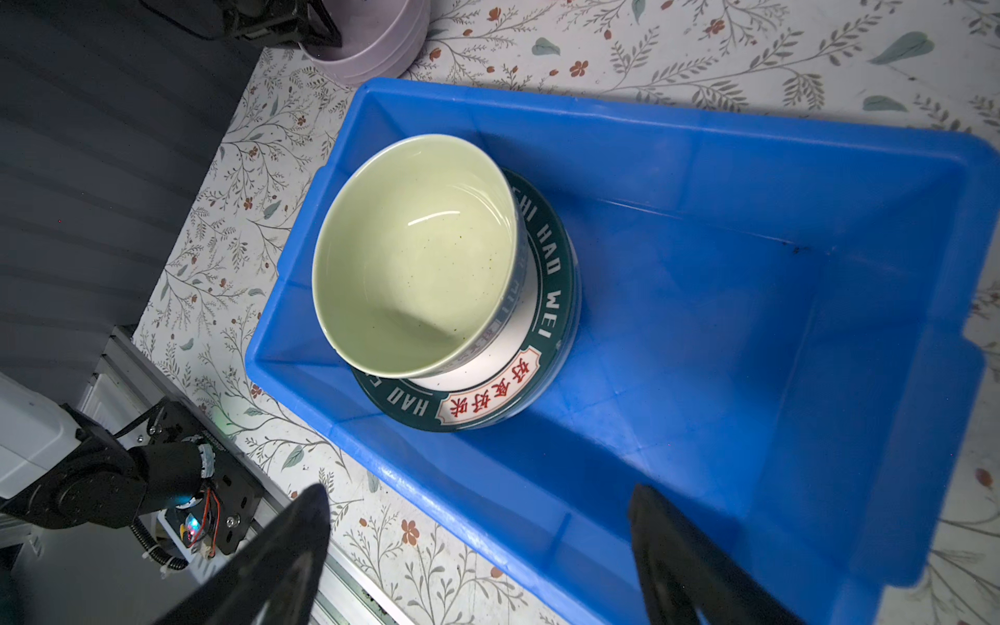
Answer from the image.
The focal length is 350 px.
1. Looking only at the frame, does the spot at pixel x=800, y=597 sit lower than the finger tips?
yes
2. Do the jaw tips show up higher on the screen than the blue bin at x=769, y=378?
no
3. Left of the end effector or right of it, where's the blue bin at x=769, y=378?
right
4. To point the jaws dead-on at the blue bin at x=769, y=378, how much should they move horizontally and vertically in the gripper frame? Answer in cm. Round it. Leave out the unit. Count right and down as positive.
(18, 5)
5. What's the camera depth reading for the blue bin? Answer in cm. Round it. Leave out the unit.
22
